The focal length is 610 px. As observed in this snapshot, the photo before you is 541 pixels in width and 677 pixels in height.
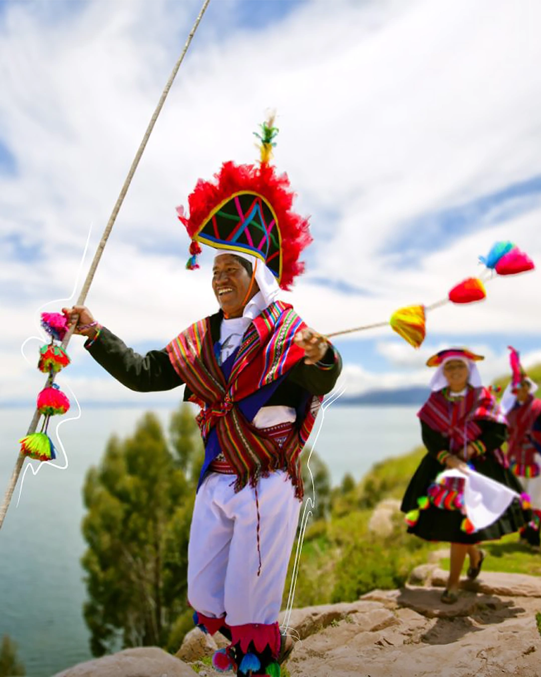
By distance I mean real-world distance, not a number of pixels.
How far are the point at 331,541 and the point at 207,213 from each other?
8804 millimetres

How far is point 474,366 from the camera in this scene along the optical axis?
203 inches

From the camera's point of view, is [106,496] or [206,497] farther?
[106,496]

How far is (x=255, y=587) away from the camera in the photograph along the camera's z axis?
2.77 m

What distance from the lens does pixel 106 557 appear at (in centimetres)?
2306

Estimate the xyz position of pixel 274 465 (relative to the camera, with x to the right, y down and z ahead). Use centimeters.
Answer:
(2, 60, 289)

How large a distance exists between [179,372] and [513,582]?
4179 mm

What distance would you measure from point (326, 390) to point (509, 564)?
5.27 metres

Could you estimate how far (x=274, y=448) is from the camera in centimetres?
290

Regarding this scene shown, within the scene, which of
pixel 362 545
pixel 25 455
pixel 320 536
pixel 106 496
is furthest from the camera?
pixel 106 496

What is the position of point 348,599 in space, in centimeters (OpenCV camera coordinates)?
(76, 252, 594)

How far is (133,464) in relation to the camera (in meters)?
24.9

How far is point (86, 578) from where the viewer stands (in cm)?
2367

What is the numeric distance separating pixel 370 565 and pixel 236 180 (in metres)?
4.52

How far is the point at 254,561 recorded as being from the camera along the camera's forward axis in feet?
9.07

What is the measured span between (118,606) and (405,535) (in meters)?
16.8

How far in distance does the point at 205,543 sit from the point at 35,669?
3432 centimetres

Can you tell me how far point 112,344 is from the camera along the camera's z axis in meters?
2.96

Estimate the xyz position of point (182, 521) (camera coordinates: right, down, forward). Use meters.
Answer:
(-2.89, 5.99, 20.06)

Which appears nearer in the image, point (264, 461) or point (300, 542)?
point (264, 461)

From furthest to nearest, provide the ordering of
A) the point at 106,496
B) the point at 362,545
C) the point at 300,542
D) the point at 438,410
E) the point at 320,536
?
the point at 106,496 > the point at 320,536 > the point at 362,545 > the point at 438,410 > the point at 300,542

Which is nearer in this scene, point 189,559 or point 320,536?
point 189,559

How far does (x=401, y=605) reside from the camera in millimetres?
5141
